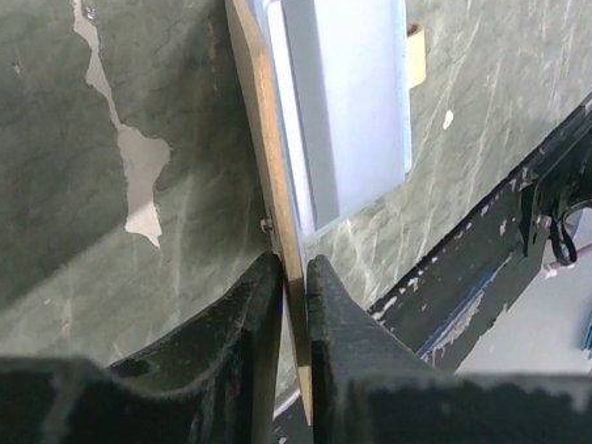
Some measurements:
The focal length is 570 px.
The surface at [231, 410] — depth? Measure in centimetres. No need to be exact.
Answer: 7 cm
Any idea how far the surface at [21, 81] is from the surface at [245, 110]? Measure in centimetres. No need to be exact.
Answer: 7 cm
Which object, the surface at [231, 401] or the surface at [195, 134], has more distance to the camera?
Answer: the surface at [195, 134]
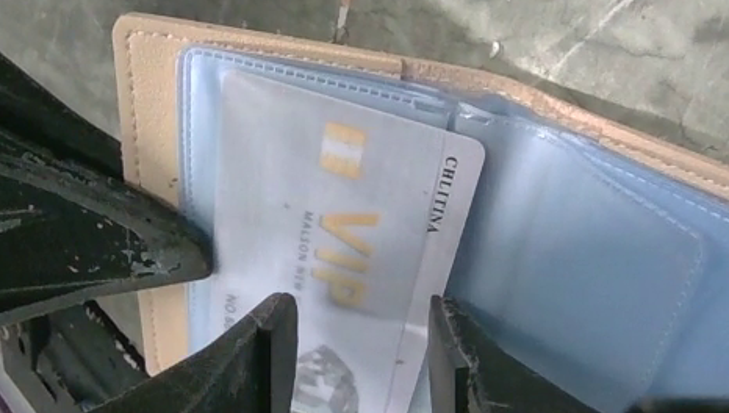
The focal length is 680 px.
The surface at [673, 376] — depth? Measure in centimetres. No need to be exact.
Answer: 12 cm
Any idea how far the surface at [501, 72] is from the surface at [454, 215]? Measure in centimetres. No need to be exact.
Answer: 3 cm
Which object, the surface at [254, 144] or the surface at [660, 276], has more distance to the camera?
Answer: the surface at [254, 144]
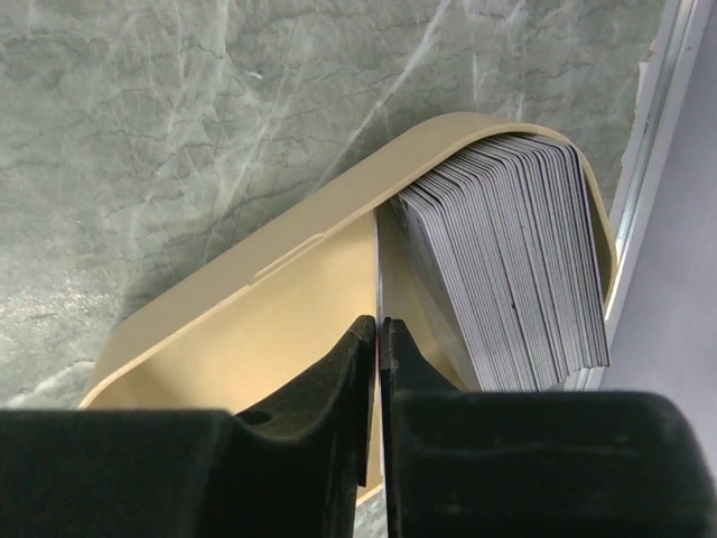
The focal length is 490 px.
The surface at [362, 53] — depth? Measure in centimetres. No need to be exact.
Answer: 16 cm
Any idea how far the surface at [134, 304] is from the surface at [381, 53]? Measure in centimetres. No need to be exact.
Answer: 12 cm
